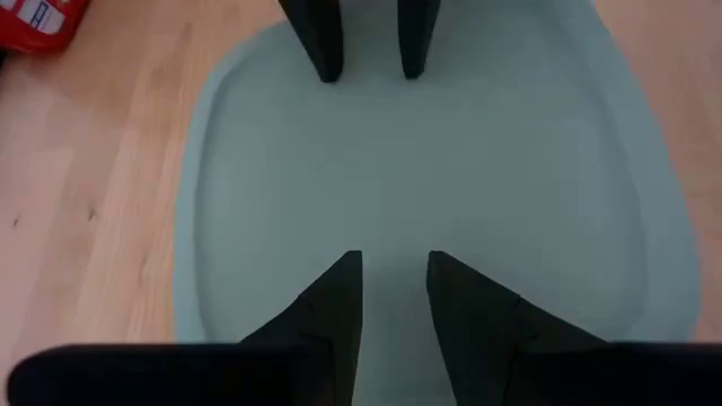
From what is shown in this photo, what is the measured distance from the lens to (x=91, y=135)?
0.272 metres

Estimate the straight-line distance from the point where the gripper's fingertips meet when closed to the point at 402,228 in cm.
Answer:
7.2

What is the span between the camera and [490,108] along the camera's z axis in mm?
191

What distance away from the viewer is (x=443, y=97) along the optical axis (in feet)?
0.654

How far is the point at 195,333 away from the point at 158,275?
0.160ft

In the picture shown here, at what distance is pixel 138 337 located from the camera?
0.678 ft

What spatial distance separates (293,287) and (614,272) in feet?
0.476

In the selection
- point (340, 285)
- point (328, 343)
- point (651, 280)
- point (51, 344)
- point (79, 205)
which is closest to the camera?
point (328, 343)

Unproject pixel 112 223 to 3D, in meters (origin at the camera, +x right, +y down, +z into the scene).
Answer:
(-0.166, 0.011, 0.239)

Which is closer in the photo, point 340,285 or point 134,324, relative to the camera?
point 340,285

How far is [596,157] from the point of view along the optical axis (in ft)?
0.558

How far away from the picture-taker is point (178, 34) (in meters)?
0.282

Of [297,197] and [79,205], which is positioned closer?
[297,197]

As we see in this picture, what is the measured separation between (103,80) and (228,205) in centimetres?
18.3

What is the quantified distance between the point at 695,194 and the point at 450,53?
134 millimetres

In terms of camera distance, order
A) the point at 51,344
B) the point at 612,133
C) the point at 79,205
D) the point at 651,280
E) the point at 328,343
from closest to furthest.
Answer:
the point at 328,343 → the point at 651,280 → the point at 612,133 → the point at 51,344 → the point at 79,205

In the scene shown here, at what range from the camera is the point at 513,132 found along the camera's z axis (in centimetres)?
18.3

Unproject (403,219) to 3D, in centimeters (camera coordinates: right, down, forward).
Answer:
(2.0, 0.6, 18.2)

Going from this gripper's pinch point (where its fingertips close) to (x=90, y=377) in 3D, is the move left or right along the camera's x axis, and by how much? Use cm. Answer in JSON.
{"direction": "left", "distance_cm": 3.7}

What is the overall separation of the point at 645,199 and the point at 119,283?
286mm

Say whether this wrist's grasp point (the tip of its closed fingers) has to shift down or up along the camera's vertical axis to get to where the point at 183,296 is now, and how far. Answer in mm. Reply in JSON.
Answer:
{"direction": "down", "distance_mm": 31}

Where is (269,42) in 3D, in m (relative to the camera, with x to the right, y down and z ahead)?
(-0.062, -0.108, 0.239)

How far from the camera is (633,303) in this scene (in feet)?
0.485

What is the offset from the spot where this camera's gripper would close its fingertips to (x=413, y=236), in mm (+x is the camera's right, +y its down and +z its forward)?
(14, -5, 68)

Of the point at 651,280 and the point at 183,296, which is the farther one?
the point at 183,296

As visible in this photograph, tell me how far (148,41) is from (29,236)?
6.69 inches

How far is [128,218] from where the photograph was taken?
0.237 meters
